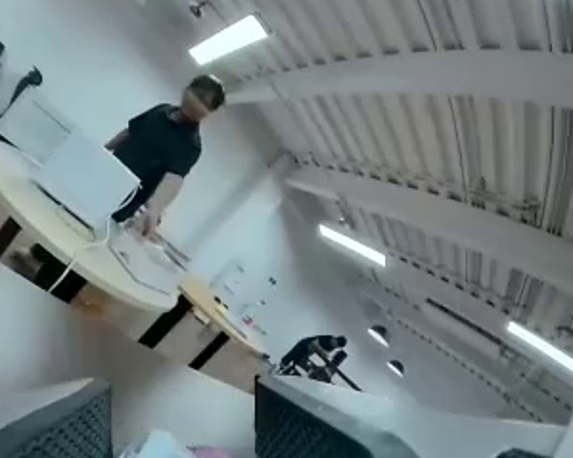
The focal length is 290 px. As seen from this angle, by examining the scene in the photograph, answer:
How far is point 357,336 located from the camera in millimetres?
5398

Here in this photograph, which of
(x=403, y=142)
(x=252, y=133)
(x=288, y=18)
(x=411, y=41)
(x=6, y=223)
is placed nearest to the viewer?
(x=6, y=223)

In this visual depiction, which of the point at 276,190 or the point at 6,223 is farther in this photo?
the point at 276,190

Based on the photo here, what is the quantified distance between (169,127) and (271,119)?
2805 mm

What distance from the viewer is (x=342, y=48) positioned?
7.522ft

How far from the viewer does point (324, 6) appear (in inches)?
78.86

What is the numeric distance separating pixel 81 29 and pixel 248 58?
1904mm

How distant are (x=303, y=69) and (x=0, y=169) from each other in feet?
8.951

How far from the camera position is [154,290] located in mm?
912

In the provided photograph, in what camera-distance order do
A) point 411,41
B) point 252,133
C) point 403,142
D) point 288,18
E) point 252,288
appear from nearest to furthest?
point 411,41 → point 288,18 → point 403,142 → point 252,133 → point 252,288

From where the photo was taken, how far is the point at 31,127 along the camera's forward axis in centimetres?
84.5

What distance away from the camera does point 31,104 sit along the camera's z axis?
82.0cm

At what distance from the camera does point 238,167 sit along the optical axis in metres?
4.148

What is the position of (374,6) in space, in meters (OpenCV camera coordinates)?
(0.686, -1.468, 1.793)

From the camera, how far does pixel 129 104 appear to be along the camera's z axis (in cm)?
291.6

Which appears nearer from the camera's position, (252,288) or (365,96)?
(365,96)

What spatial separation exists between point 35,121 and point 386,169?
323.4 centimetres

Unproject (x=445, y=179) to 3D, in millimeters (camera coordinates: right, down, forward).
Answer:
(1520, -463, 2808)

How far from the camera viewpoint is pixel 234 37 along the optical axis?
79.50 inches

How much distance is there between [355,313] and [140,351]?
5470mm

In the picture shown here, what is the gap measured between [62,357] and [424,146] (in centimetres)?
296.8

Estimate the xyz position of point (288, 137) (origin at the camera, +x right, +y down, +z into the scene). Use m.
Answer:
(0.062, -1.282, 4.109)

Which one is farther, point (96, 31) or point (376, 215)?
point (376, 215)
